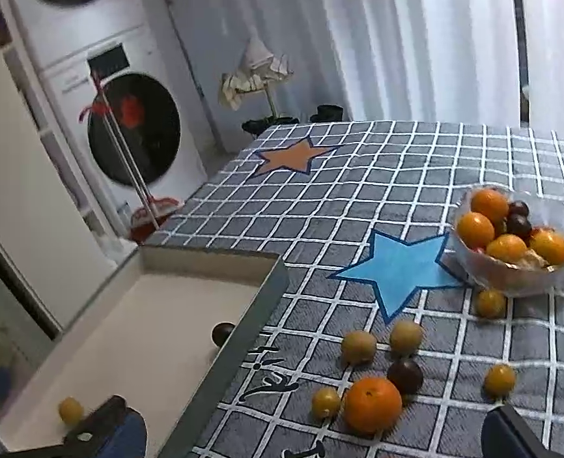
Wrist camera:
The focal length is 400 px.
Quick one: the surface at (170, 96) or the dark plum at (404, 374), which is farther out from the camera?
The surface at (170, 96)
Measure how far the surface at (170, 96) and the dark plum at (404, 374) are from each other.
1.723 metres
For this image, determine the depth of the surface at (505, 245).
0.295 metres
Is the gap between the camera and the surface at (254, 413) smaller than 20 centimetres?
No
